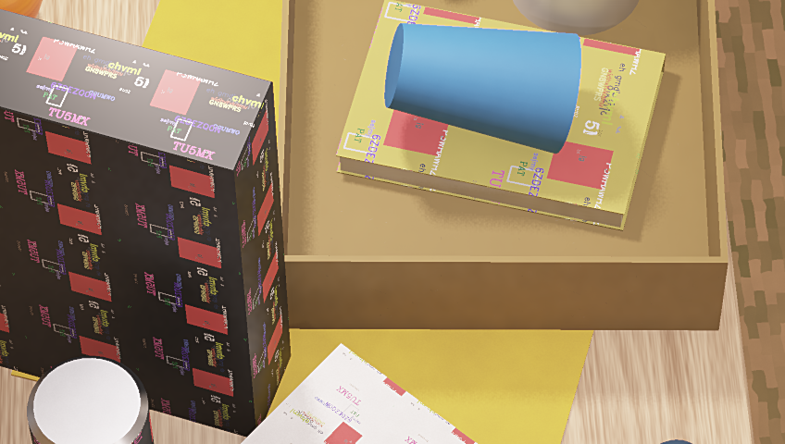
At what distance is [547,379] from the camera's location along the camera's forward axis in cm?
200.0

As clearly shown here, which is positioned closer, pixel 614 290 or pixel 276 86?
pixel 614 290

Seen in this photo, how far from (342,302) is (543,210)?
0.15 meters

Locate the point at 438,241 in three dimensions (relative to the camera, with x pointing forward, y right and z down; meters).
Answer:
(2.049, 0.027, 0.012)

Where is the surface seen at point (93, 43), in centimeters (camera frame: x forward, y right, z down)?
(178.9, -15.7, -9.4)

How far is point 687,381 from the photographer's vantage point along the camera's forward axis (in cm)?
200.1

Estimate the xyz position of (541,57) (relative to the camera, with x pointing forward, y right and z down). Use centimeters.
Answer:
(200.9, 8.7, -9.7)

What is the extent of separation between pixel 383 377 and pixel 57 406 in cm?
20.6

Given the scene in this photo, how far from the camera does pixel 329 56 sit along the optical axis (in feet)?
6.97

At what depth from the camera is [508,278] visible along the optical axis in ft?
6.47

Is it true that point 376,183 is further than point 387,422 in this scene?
Yes

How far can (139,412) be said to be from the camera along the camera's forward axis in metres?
1.85

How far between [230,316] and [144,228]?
8.1 cm

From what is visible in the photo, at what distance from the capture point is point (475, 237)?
2051 mm

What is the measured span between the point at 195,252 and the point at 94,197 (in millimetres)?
62

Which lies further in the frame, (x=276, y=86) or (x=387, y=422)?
(x=276, y=86)

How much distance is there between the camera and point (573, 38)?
6.646ft

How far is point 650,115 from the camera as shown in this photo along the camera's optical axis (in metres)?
2.10

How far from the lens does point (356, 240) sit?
2.05 m

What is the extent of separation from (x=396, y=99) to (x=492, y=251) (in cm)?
11.3

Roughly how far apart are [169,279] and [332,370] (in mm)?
147
